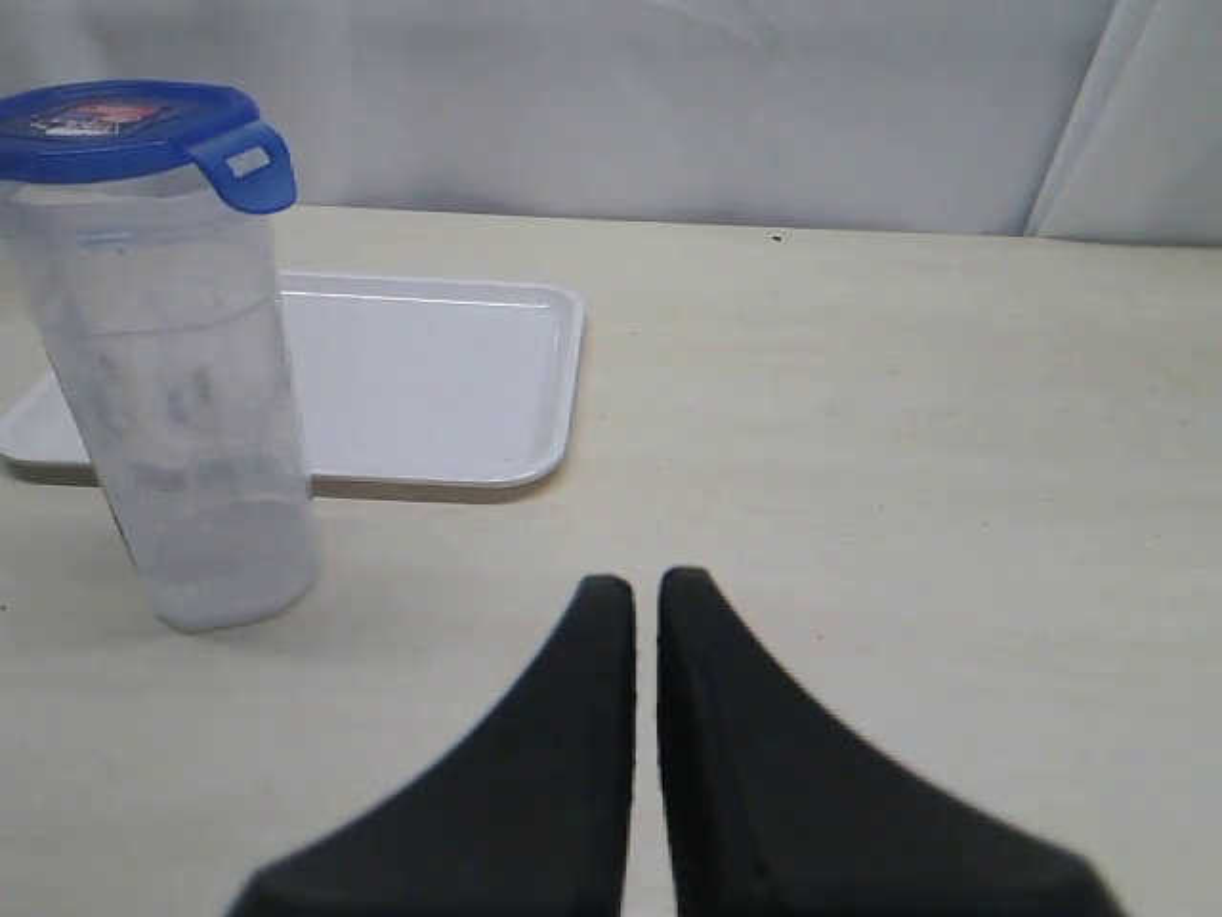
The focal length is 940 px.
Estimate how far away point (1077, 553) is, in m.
0.430
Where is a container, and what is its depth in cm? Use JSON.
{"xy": [182, 402], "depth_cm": 30.6}
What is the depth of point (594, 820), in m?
0.062
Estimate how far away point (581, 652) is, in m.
0.092
